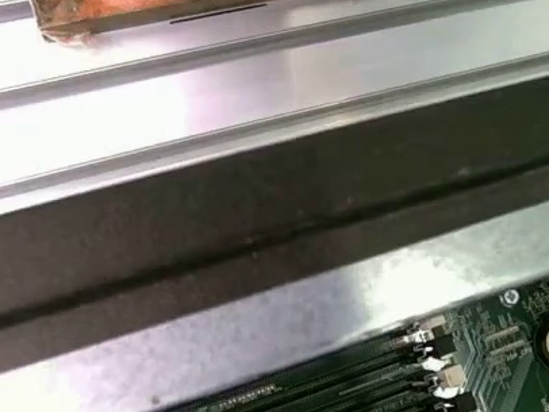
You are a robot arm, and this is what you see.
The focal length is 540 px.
Point x=482, y=354 is further than the case wall @ x=292, y=311 by how much (cm)? 14.9
Quick one: point x=208, y=131 nearer the lens than point x=415, y=118? no
Is point x=468, y=362 nearer to the point the photo was taken from than point x=400, y=26? yes
What's the distance from my viewpoint to point x=415, y=331 (cm)? 18.2
